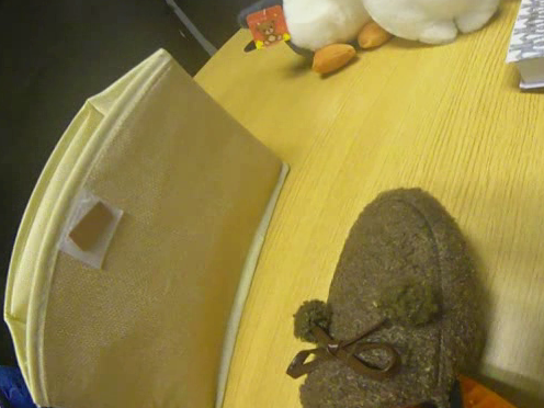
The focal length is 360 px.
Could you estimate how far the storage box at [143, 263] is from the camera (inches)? Approximately 8.8 inches.
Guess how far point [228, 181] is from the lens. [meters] About 0.282 meters.
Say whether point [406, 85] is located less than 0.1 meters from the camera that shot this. No.
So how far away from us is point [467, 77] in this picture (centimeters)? Somewhere near 26.8 centimeters.
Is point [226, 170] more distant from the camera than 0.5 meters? No.
